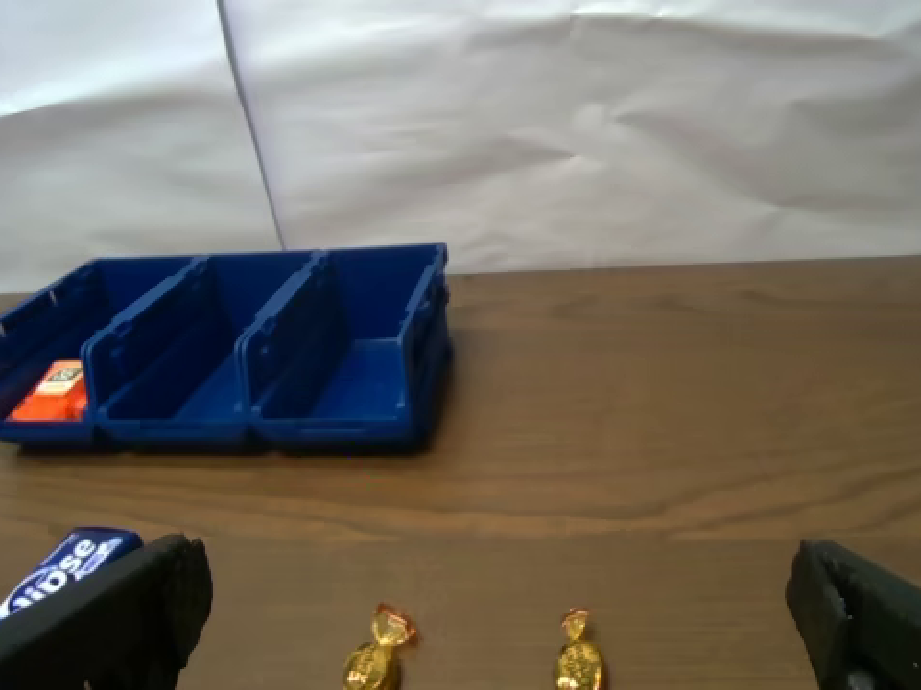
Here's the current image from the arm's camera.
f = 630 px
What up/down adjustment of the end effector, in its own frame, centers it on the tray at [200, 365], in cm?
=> down: 16.0
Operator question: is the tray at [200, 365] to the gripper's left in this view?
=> Yes
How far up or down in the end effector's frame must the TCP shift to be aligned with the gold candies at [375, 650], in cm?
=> down: 16.4
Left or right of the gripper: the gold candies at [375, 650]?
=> left
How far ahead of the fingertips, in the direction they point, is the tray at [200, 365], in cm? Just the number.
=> 33.4
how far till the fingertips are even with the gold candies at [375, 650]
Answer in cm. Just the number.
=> 9.9
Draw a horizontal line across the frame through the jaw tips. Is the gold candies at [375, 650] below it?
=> Yes
